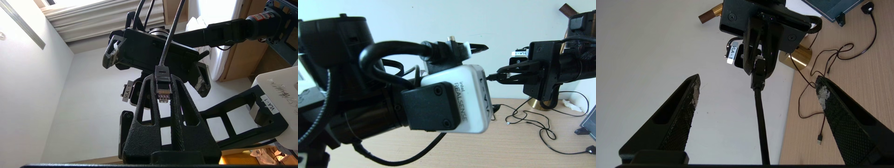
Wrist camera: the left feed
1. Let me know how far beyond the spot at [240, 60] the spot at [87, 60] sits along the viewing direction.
About 1.02m.
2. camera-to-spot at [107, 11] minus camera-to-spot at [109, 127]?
About 0.55m.
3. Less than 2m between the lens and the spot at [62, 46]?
No.
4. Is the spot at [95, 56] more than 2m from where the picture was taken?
Yes.
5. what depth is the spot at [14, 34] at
About 1.82m.
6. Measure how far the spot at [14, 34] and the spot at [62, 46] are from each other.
About 0.77m.
